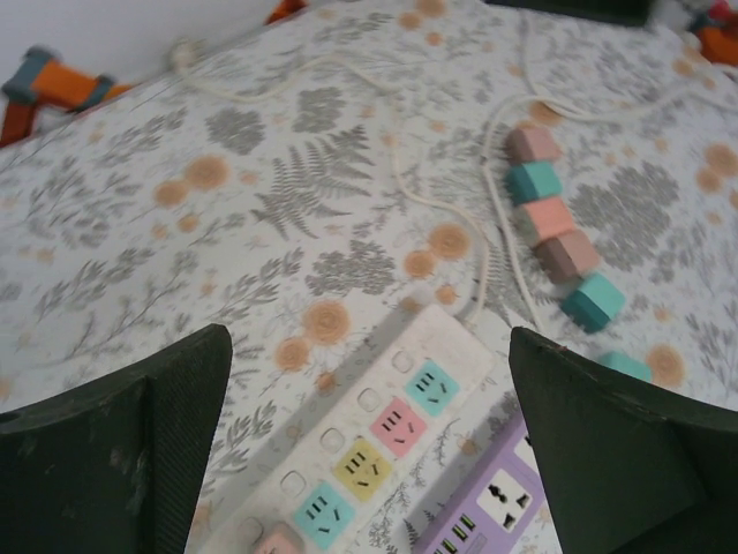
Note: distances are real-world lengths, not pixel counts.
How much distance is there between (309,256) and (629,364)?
0.305 meters

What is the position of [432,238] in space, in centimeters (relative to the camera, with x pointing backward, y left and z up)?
(-45.2, -6.8, 4.0)

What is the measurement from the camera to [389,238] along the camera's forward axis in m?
0.447

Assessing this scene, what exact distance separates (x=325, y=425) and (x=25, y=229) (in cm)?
32.8

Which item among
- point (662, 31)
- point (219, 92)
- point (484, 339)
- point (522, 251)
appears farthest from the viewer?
point (662, 31)

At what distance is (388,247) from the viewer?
443 mm

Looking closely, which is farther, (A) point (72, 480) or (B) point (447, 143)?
(B) point (447, 143)

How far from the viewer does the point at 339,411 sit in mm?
354

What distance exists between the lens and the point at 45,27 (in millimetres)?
403

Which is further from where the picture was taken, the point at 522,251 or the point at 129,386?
the point at 522,251

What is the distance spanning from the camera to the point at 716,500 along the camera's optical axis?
0.194ft

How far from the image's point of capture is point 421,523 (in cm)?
35.9

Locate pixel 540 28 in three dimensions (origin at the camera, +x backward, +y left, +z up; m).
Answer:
(-0.578, -0.227, 0.322)

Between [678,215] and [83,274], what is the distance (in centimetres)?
61.0

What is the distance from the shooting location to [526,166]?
0.461m

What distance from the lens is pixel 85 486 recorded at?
75 mm

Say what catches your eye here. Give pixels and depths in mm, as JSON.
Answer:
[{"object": "white strip", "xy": [434, 337], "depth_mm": 383}, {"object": "purple strip", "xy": [490, 519], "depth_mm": 338}]

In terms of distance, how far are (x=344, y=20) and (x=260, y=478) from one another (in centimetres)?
51.2
